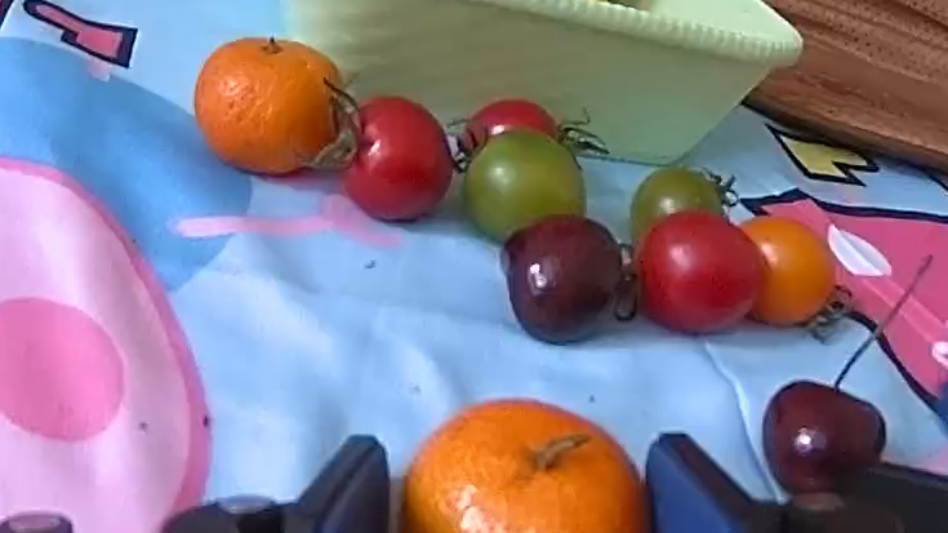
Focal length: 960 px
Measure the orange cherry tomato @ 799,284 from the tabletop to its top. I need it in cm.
2.4
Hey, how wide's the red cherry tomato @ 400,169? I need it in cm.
2.4
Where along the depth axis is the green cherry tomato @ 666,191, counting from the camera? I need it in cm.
25.2
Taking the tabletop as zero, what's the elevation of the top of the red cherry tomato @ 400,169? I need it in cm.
2.5
